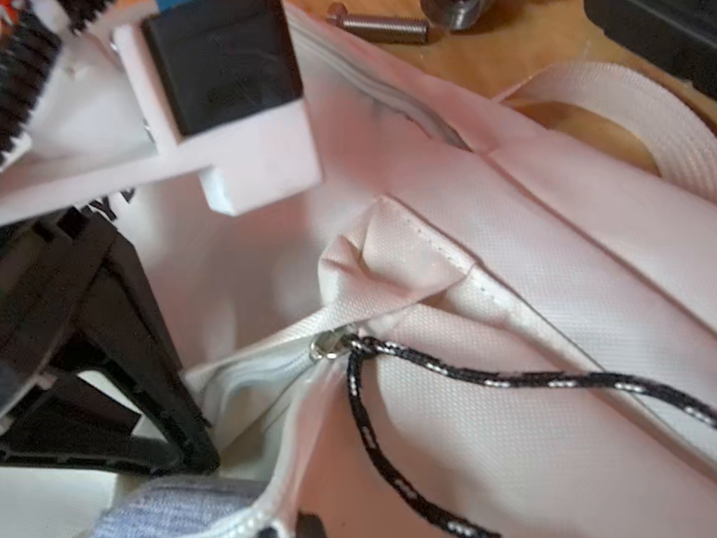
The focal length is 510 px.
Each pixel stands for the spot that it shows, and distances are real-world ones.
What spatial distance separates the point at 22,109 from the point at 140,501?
0.278 feet

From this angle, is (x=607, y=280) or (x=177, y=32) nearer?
(x=177, y=32)

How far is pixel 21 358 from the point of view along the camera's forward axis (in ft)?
0.33

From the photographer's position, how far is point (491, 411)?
0.577 ft

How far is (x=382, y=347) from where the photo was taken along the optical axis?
7.15 inches

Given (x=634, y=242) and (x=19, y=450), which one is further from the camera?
(x=634, y=242)

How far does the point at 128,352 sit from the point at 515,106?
9.08 inches

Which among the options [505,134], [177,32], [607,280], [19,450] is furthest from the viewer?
[505,134]

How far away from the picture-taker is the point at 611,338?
0.18m

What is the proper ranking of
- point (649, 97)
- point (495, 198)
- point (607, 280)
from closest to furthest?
point (607, 280) < point (495, 198) < point (649, 97)

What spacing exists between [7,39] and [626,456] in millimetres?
194

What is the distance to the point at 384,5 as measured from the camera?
1.145 ft

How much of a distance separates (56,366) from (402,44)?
0.28m

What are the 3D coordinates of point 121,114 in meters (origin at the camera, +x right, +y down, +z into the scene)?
(-0.055, -0.033, 0.110)

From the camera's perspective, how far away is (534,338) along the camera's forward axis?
189 mm

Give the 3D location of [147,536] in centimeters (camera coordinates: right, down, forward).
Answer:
(-4.6, 5.4, 10.6)

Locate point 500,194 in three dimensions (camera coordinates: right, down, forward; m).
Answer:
(0.056, -0.029, 0.217)

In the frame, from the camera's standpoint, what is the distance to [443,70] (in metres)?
0.31

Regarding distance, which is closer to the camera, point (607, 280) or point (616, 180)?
point (607, 280)

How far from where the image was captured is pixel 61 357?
12.6 cm

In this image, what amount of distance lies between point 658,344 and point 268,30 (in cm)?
15.4

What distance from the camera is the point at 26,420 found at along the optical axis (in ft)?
0.47

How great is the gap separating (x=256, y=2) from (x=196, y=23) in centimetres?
1.3
